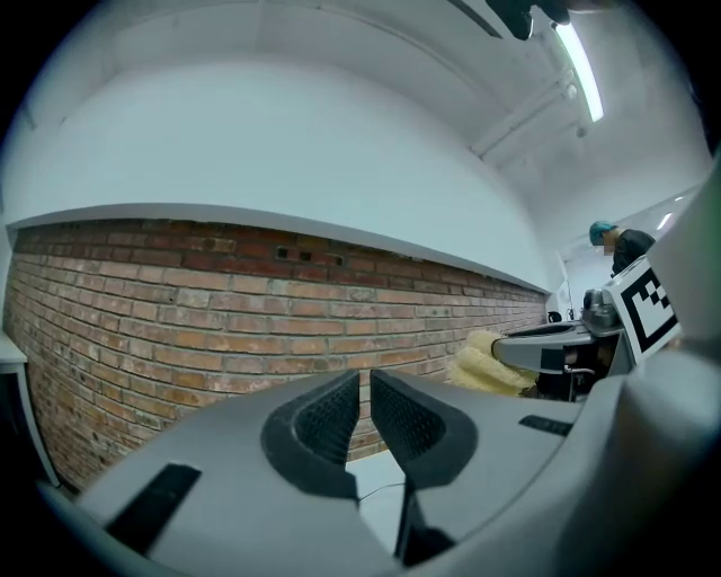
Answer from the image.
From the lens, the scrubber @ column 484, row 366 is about 6 inches away.
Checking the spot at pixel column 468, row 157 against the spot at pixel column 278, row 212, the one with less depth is the spot at pixel column 278, row 212.
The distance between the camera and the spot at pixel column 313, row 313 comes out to 20 inches.
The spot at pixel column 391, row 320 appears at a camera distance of 25 inches.
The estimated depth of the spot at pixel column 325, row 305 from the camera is 21 inches.
